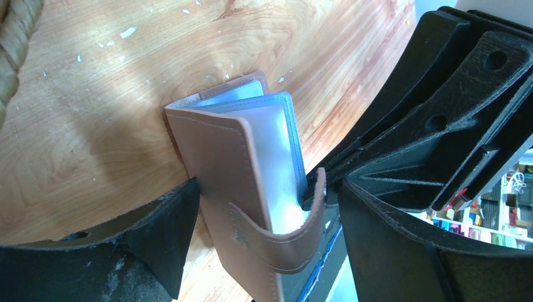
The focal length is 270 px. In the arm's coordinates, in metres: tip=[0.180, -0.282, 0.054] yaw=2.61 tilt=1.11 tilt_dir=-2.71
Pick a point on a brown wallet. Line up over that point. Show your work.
Brown wallet: at (261, 254)
Spot straight below the gripper: (268, 185)
Error right in the picture ≈ -0.027 m
Error up in the picture ≈ -0.024 m
Picture right, in the arm's axes = (cos(yaw), sin(yaw)) = (cos(2.61), sin(2.61)) = (-0.862, 0.507)
Picture up, in the arm's axes = (-sin(yaw), cos(yaw)) = (-0.507, -0.862)
Move = error right * picture right + error up * picture up = -0.027 * (-0.862, 0.507) + (-0.024) * (-0.507, -0.862) = (0.035, 0.007) m
New position = tip + move = (0.180, -0.282) + (0.035, 0.007) = (0.215, -0.275) m
Length of the move = sqrt(0.035^2 + 0.007^2) = 0.036 m
Lined up already (within 0.02 m)? 0.036 >= 0.02, so no
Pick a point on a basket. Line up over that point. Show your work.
Basket: at (17, 21)
Spot straight below the gripper: (268, 185)
Error right in the picture ≈ -0.095 m
Error up in the picture ≈ 0.069 m
Picture right, in the arm's axes = (cos(yaw), sin(yaw)) = (cos(2.61), sin(2.61)) = (-0.862, 0.507)
Picture up, in the arm's axes = (-sin(yaw), cos(yaw)) = (-0.507, -0.862)
Move = error right * picture right + error up * picture up = -0.095 * (-0.862, 0.507) + 0.069 * (-0.507, -0.862) = (0.047, -0.108) m
New position = tip + move = (0.180, -0.282) + (0.047, -0.108) = (0.227, -0.390) m
Length of the move = sqrt(0.047^2 + (-0.108)^2) = 0.118 m
Lined up already (within 0.02 m)? 0.118 >= 0.02, so no
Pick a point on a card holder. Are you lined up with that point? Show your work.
Card holder: at (232, 122)
Spot straight below the gripper: (268, 185)
Error right in the picture ≈ -0.041 m
Error up in the picture ≈ 0.033 m
Picture right, in the arm's axes = (cos(yaw), sin(yaw)) = (cos(2.61), sin(2.61)) = (-0.862, 0.507)
Picture up, in the arm's axes = (-sin(yaw), cos(yaw)) = (-0.507, -0.862)
Move = error right * picture right + error up * picture up = -0.041 * (-0.862, 0.507) + 0.033 * (-0.507, -0.862) = (0.019, -0.049) m
New position = tip + move = (0.180, -0.282) + (0.019, -0.049) = (0.199, -0.331) m
Length of the move = sqrt(0.019^2 + (-0.049)^2) = 0.053 m
Lined up (within 0.02 m)? 0.053 >= 0.02, so no
